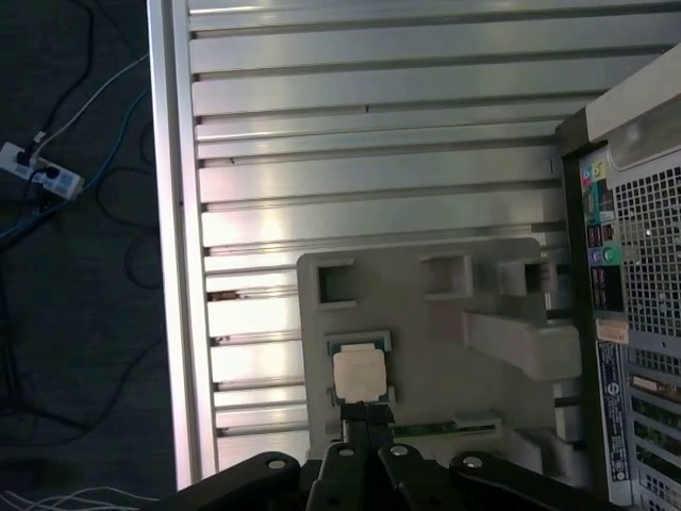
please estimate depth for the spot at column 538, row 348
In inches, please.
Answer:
9.2
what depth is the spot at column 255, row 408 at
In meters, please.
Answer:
0.369
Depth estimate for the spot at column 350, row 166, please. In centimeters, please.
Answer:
37.9
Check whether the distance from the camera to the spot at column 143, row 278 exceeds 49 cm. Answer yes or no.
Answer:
yes
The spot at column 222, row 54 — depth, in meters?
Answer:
0.379
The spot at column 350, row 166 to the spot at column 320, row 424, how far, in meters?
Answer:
0.228
